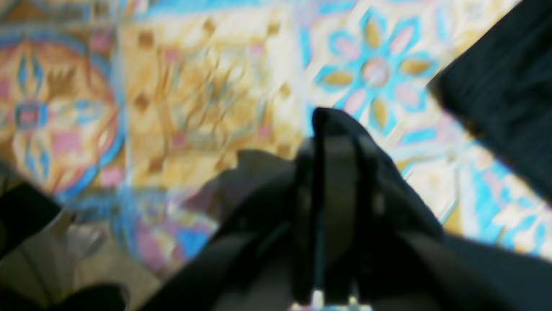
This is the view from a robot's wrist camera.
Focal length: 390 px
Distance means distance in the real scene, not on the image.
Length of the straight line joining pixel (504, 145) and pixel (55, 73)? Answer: about 24.3 cm
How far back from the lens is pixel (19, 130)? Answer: about 22.0 cm
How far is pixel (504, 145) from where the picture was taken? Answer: about 20.5 cm
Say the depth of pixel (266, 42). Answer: about 22.1 cm
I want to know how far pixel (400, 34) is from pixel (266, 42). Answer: about 7.5 cm
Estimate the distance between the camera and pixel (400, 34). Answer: about 21.8 cm
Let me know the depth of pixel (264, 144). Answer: about 21.3 cm
